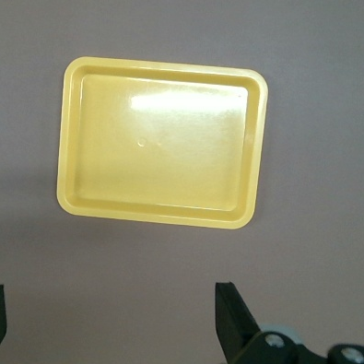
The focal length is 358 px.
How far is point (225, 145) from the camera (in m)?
0.607
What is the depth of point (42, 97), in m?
0.616
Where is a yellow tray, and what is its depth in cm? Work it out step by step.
Pixel: (159, 145)
Endpoints: (60, 133), (260, 151)
Size in pixels = sqrt((260 - 60)^2 + (151 - 133)^2) = 201 px
True size ≈ 33.1 cm
Distance = focal length * true size / size in pixels = 358 * 33.1 / 201 = 59.0 cm
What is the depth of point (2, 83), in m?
0.617
